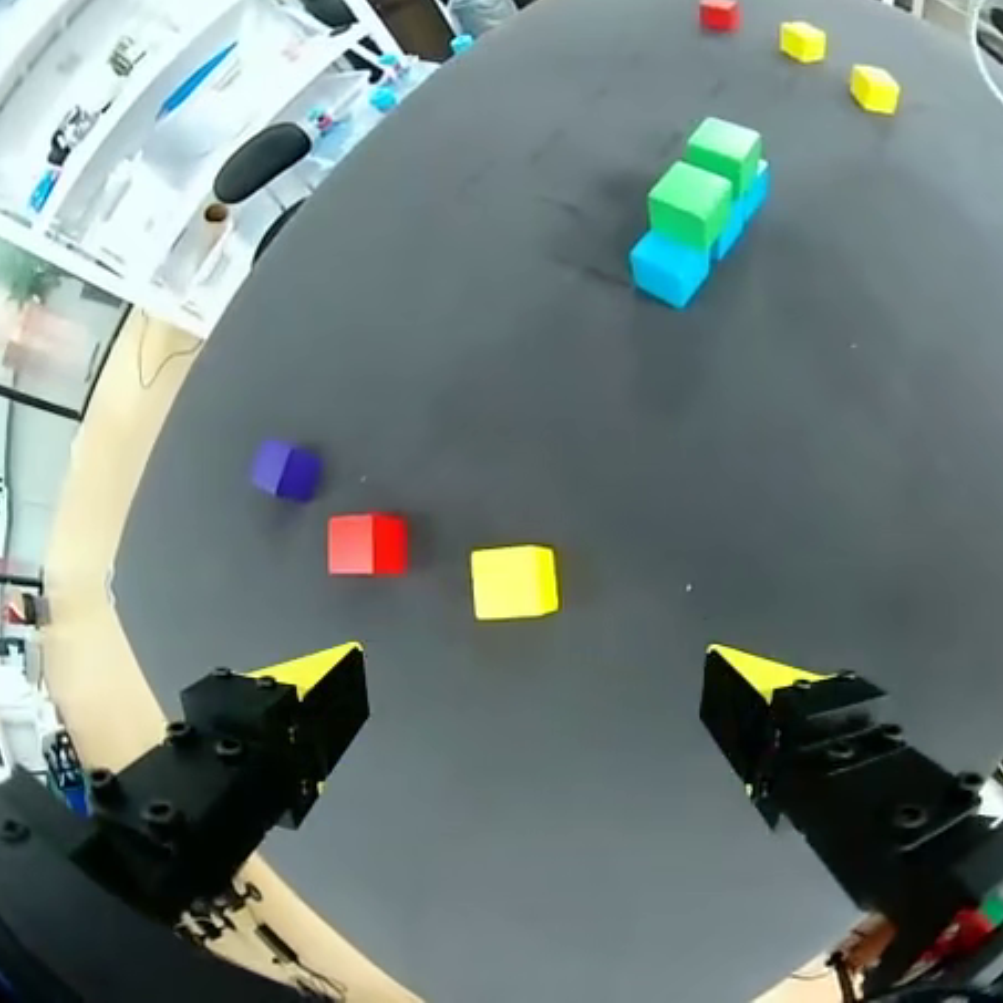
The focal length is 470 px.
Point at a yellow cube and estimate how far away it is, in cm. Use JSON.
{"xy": [514, 578], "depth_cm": 19.3}
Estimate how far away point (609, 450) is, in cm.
22.2
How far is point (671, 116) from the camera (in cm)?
24.8
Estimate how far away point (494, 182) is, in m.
0.28
